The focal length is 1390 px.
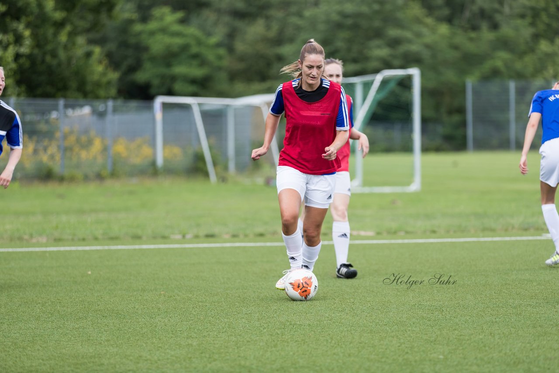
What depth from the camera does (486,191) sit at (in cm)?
3875

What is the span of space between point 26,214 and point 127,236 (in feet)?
23.3

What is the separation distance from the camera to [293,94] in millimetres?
11859

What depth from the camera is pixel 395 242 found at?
20094mm

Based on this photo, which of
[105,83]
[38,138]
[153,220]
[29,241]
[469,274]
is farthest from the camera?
[105,83]

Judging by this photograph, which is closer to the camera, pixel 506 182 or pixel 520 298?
pixel 520 298

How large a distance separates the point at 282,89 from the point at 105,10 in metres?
47.2

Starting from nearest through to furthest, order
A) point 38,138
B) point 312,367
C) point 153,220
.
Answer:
point 312,367
point 153,220
point 38,138

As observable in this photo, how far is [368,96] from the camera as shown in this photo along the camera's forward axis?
38.4m

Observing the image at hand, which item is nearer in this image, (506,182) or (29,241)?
(29,241)

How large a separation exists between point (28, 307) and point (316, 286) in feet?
8.04

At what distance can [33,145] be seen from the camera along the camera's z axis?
43062mm

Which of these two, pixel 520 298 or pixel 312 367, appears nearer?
pixel 312 367

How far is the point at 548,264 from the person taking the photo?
48.4ft

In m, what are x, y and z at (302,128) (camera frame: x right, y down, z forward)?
(0.20, -0.50, 11.90)

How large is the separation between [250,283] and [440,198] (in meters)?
21.1

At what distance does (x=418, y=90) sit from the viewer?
37344 mm

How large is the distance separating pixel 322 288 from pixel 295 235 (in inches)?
43.8

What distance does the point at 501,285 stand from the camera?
1282 cm

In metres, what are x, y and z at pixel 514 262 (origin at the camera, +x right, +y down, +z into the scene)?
(2.63, 0.86, 15.55)

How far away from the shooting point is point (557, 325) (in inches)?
376

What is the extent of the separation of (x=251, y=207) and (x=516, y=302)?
20.1 m

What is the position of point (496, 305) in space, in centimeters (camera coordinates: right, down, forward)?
(173, 95, 1107)
